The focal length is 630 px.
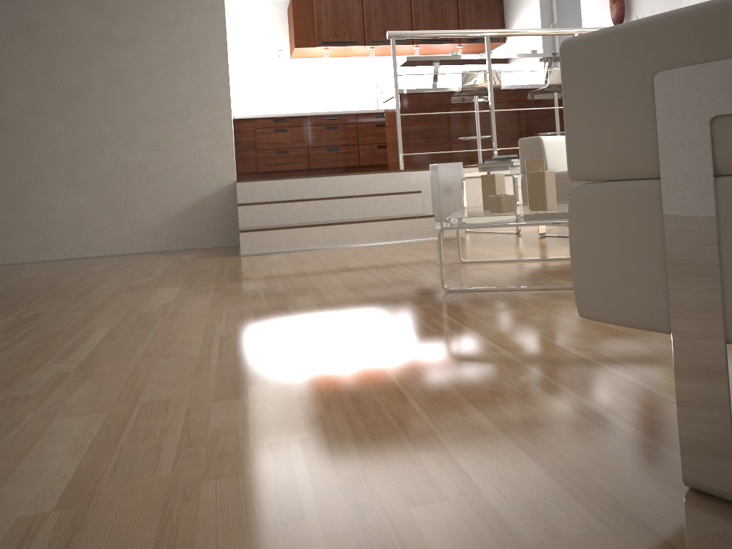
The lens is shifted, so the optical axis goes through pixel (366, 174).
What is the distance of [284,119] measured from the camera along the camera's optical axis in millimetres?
7459

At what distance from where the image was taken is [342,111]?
7570mm

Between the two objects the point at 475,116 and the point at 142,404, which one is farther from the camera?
the point at 475,116

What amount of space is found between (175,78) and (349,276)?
7.90ft

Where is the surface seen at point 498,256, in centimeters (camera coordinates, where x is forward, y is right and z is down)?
(290, 61, 38)

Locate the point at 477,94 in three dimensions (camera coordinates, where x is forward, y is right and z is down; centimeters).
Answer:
(587, 104, -75)

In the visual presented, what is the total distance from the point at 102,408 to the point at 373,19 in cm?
696

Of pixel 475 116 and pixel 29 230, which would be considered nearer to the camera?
pixel 29 230

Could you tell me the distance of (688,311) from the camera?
2.40ft

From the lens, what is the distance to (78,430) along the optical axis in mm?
1077

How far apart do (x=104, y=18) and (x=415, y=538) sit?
14.1ft

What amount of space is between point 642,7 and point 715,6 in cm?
523

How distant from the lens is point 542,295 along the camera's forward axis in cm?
196

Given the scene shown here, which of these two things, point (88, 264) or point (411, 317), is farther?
point (88, 264)

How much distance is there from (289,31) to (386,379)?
7.20 meters

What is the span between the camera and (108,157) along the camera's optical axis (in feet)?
14.0

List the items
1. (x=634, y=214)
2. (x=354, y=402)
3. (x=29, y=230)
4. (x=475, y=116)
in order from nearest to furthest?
(x=634, y=214), (x=354, y=402), (x=29, y=230), (x=475, y=116)

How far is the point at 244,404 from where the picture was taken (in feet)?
3.78

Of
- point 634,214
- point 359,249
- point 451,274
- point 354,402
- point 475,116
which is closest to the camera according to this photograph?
point 634,214

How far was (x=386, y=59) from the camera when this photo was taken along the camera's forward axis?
27.5ft

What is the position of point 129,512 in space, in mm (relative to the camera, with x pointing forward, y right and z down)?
(787, -298, 425)

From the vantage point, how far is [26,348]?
1.71m

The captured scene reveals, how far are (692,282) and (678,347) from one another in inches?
3.2
